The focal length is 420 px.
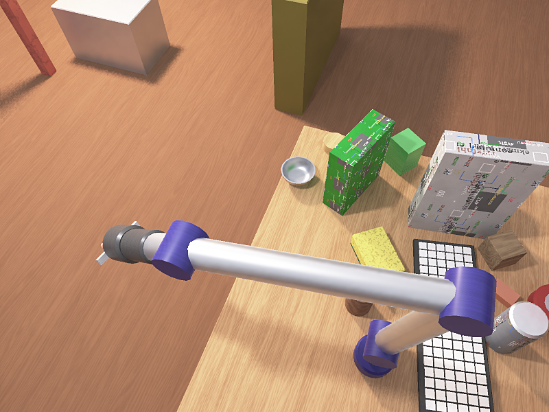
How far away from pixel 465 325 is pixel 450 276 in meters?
0.058

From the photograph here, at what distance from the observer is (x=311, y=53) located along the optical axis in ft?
5.893

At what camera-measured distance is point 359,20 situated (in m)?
2.384

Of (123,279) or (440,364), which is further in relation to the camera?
(123,279)

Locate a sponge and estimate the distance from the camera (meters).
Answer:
[376,250], 0.892 meters

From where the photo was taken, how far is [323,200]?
993mm

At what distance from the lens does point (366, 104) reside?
2.024 meters

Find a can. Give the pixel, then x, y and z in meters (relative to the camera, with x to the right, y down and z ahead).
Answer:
[517, 327], at (0.418, 0.209, 0.717)

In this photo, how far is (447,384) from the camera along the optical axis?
767 millimetres

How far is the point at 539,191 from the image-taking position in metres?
1.010

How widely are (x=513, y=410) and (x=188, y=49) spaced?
215.8 centimetres

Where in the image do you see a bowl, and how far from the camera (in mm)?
(298, 170), 1055 mm

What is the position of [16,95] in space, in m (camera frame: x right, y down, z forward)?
(-1.310, -0.558, 2.114)

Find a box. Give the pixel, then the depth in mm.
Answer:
[357, 161], 830 mm

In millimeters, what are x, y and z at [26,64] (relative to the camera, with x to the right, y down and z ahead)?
(-1335, -763, 2245)

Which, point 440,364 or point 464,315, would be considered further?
point 440,364

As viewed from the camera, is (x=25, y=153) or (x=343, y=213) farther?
(x=25, y=153)

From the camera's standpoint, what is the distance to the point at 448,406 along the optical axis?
0.747 meters

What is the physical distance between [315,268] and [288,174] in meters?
0.550

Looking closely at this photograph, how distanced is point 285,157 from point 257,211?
11.91 inches

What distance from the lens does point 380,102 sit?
2.030 m
